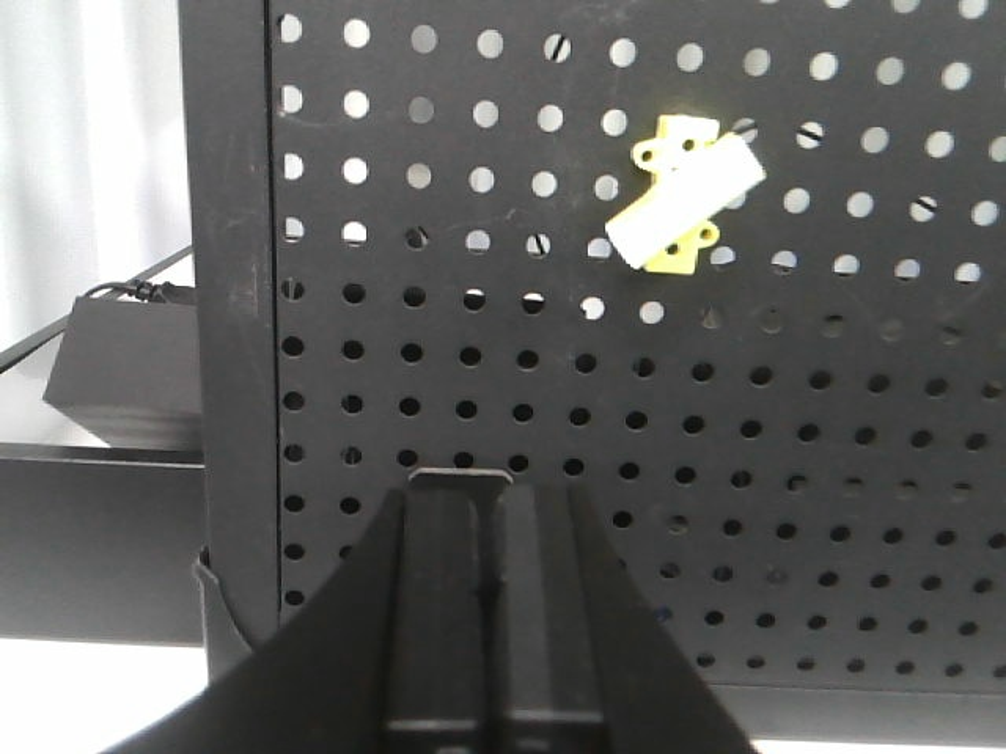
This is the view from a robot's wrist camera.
the white bar at 682,203 broader than 3 centimeters
(Y/N) -> N
Out of the white bar at 682,203 and the black box at 117,368, which one is the farther away? -> Of the white bar at 682,203 and the black box at 117,368, the one farther from the camera is the black box.
Using depth, how far is the white bar at 682,203 from the black box at 117,368? -> Between the white bar at 682,203 and the black box at 117,368, the distance is 18.6 centimeters.
In the real world, how long is the white bar at 682,203? -> Measured along its longest side, the white bar at 682,203 is about 3.6 centimeters.
